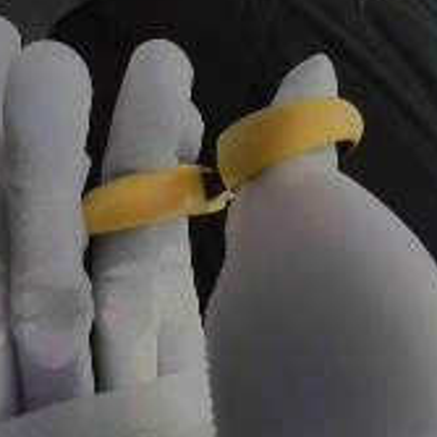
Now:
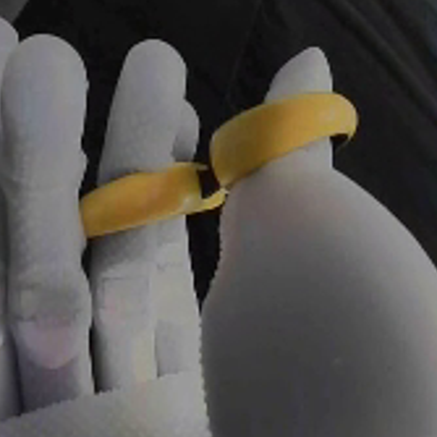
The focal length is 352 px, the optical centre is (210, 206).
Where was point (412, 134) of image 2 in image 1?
[418, 162]
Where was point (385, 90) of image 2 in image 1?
[390, 120]
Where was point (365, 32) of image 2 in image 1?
[367, 65]
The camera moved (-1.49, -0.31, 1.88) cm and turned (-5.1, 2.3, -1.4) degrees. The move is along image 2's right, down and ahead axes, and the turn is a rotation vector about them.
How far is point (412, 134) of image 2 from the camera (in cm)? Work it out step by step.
Match in image 1: (418, 162)
Lens distortion: too large to triangulate
Depth by eye: about 111.0 cm
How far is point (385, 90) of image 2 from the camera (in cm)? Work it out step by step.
Match in image 1: (390, 120)
Lens distortion: too large to triangulate
Depth by eye: about 108.5 cm
